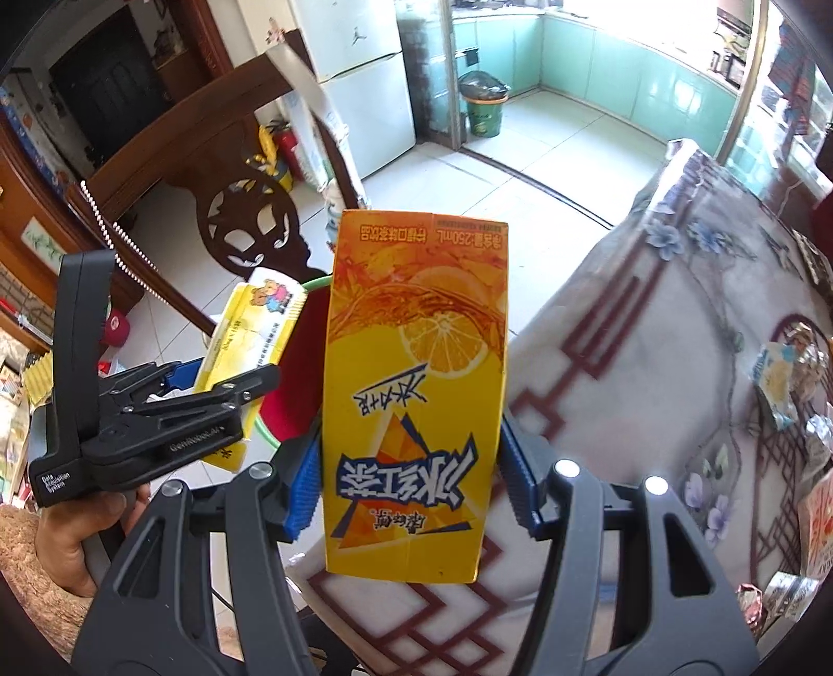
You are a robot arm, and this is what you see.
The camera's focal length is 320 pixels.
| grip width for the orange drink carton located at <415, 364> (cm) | 5 |
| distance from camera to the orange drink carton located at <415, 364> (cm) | 9 |
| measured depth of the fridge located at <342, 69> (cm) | 102 |
